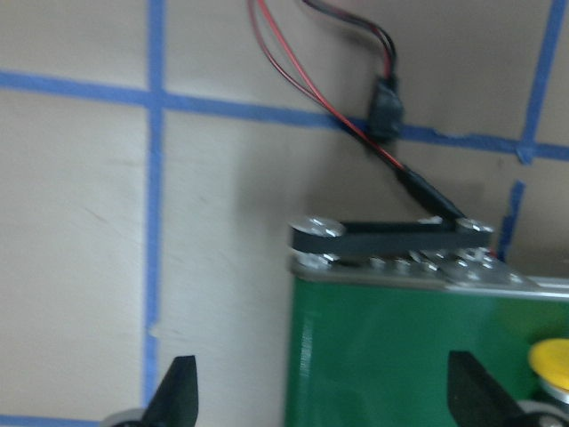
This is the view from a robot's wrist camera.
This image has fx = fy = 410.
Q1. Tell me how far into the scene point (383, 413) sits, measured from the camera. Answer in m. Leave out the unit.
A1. 0.244

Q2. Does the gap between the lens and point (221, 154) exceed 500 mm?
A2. no

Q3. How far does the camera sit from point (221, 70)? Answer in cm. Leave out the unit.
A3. 25.6

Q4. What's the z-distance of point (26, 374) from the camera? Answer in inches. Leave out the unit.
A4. 11.8

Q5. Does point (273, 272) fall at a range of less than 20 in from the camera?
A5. yes

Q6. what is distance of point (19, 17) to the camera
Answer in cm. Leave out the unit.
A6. 24.3

